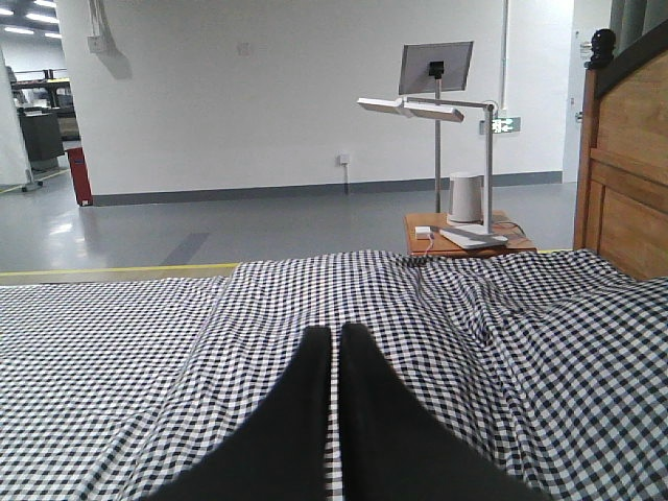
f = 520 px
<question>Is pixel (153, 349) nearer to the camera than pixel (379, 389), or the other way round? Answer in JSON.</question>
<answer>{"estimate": "pixel (379, 389)"}</answer>
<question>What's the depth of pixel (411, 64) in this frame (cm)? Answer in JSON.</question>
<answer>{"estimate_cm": 193.9}</answer>
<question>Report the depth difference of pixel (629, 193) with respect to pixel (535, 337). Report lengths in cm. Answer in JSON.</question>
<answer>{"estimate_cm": 32.0}</answer>
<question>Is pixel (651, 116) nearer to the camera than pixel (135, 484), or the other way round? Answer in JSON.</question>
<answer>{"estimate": "pixel (135, 484)"}</answer>
